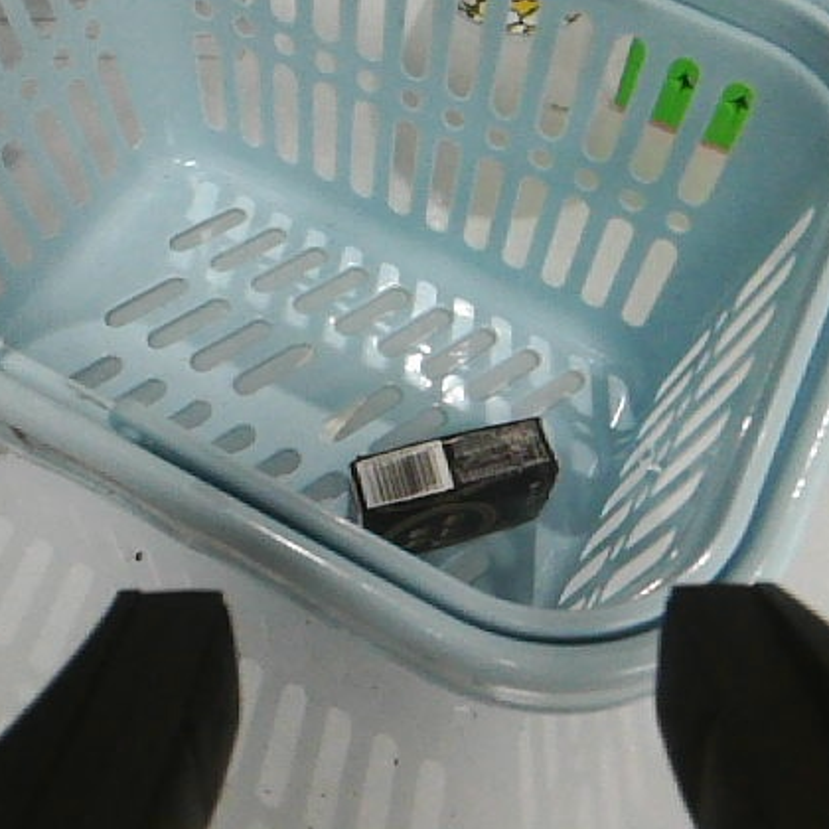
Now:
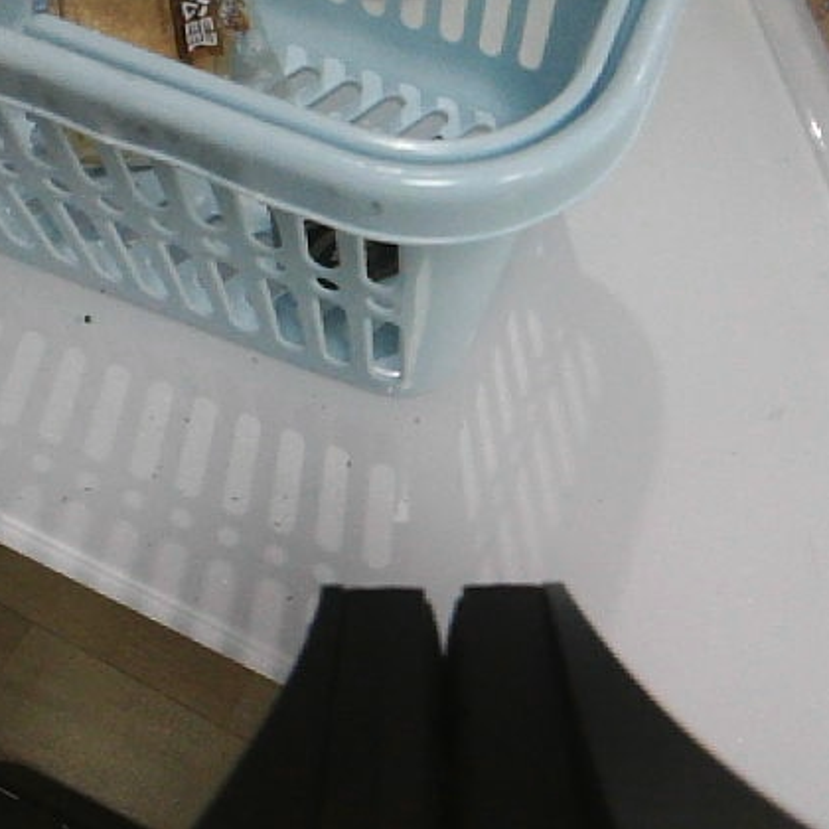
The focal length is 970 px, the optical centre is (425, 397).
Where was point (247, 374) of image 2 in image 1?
[300, 636]
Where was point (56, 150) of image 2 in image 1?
hidden
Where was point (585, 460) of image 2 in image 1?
[655, 783]
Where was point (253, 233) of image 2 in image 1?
hidden
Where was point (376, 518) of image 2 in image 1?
[420, 828]
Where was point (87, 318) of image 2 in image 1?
[139, 555]
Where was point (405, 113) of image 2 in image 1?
[495, 350]
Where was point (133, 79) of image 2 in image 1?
[222, 500]
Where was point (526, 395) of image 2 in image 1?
hidden
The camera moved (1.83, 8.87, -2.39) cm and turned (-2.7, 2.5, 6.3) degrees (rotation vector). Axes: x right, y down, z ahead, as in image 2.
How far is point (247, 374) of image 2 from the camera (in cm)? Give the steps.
Match in image 1: (300, 636)
Lens distortion: small
Corrected for the turn = (300, 636) rotated by (2.7, -2.5, -6.3) degrees = (283, 604)
Disparity in y = 604 - 374 = 230 px
Pixels from centre = 604 - 397 = 207 px
Depth = (focal length × move down - pixels from centre × move ahead) / disparity = (970 × 8.87 - 207 × (-2.39)) / 230 = (8603.9 - (-494.73)) / 230 = 9098.63 / 230 = 39.6 cm
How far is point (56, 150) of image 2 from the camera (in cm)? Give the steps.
Match in image 1: hidden, so can't triangulate
Depth by eye ≈ 29.4 cm
